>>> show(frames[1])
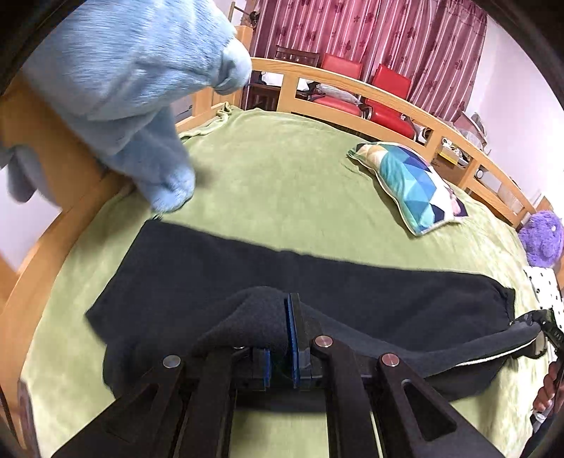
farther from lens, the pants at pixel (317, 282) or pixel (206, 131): pixel (206, 131)
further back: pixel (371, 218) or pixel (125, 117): pixel (371, 218)
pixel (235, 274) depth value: 29.1 centimetres
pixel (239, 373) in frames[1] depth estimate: 6.7 centimetres
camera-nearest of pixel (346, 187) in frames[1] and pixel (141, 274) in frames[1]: pixel (141, 274) in frames[1]
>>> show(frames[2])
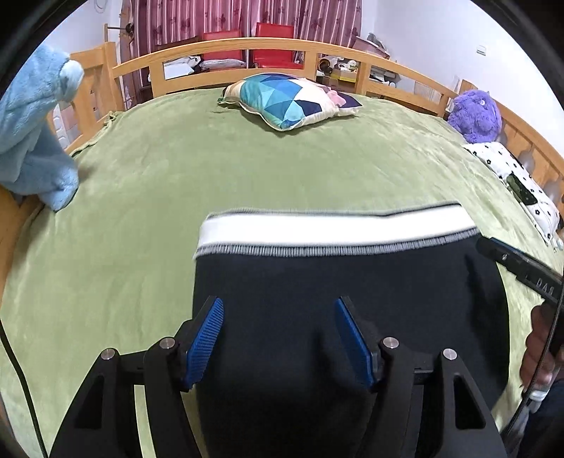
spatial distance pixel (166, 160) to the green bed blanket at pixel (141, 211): 15.3 centimetres
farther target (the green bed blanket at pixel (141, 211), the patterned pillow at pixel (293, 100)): the patterned pillow
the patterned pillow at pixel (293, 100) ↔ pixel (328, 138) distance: 12.7 centimetres
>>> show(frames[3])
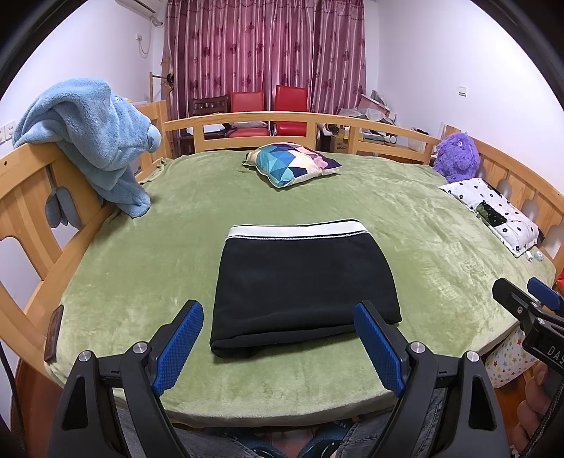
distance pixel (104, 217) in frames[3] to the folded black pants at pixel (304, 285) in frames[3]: 72.8 centimetres
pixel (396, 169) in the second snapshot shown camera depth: 40.4 centimetres
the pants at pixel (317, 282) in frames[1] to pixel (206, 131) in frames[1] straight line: 58.0 centimetres
